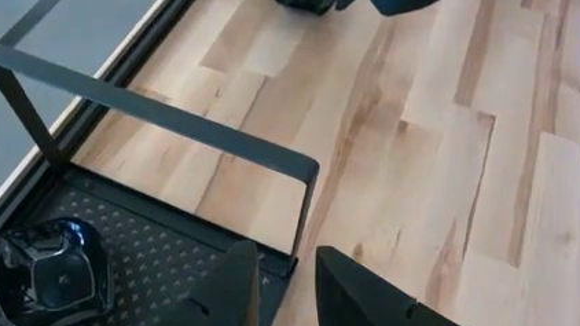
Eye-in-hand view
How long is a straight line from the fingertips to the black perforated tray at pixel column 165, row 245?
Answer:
28.0cm
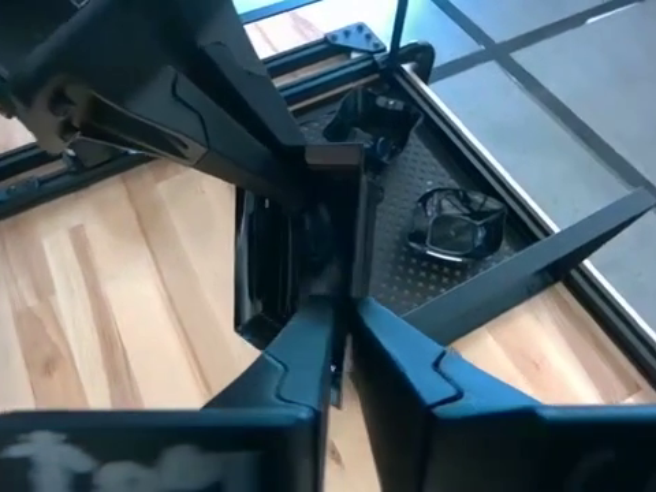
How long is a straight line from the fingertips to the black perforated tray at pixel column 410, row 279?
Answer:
34.5cm
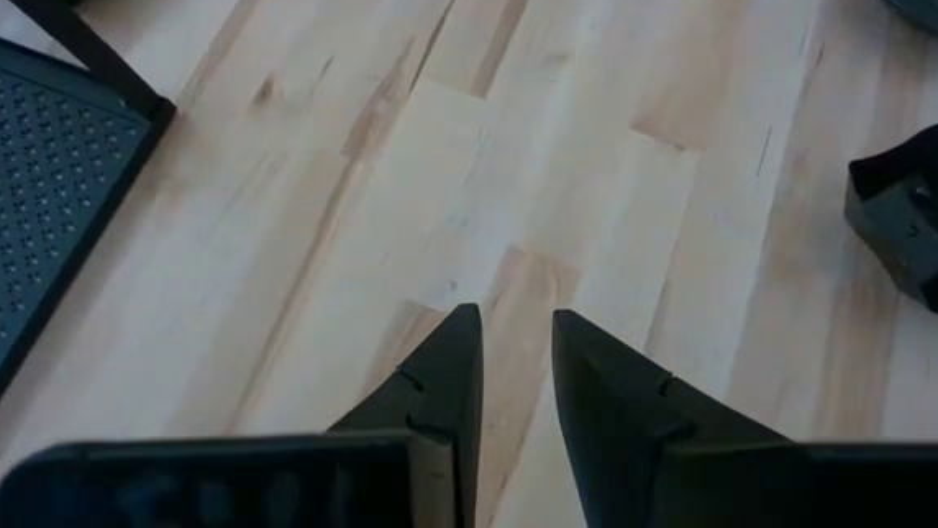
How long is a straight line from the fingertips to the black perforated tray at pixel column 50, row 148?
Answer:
33.5cm
